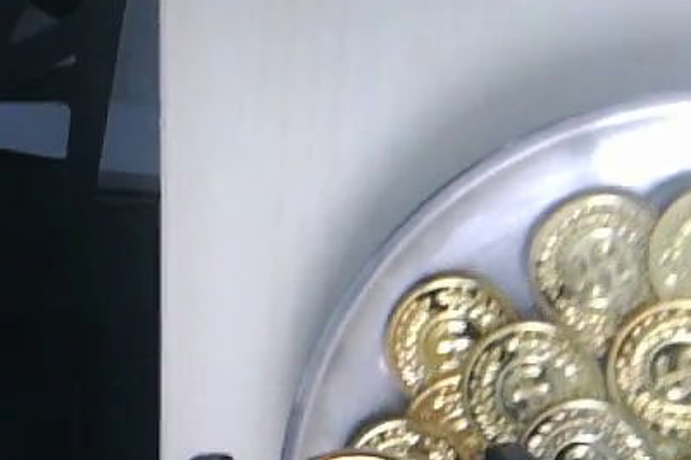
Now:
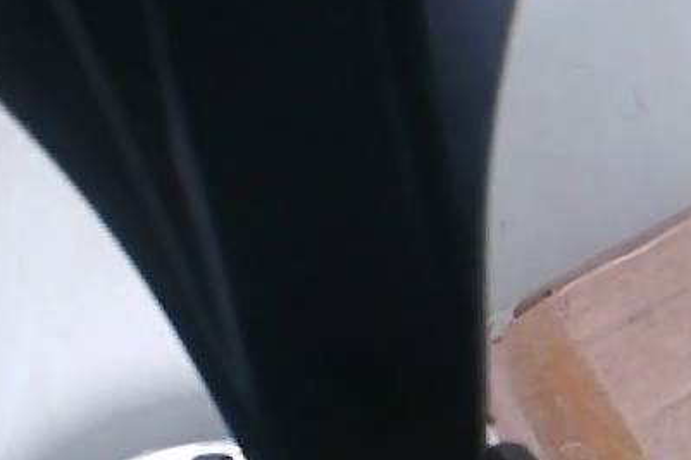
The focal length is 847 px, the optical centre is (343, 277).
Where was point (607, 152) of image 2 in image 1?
out of view
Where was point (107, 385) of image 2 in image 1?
[512, 46]
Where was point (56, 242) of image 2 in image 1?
out of view
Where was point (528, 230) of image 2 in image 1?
out of view
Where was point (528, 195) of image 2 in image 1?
out of view
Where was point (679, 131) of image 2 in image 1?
out of view
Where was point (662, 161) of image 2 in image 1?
out of view
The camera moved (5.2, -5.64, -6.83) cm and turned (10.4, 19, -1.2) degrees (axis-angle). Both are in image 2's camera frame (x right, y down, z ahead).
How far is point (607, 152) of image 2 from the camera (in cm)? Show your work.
Match in image 1: out of view, so can't triangulate
Depth by eye ≈ 34.1 cm
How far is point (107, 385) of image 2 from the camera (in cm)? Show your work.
Match in image 1: (512, 46)
Lens distortion: small
Without the rotation = (512, 46) rotated by (-10.4, -19, 1.2) degrees = (230, 208)
Shift in y = 208 - 385 = -177 px
Pixels from centre = 208 - 277 = -69 px
Depth = (focal length * move down - pixels from centre * move ahead) / shift = (847 * (-5.64) - (-69) * (-6.83)) / (-177) = (-4777.08 - 471.27) / (-177) = -5248.35 / (-177) = 29.7 cm
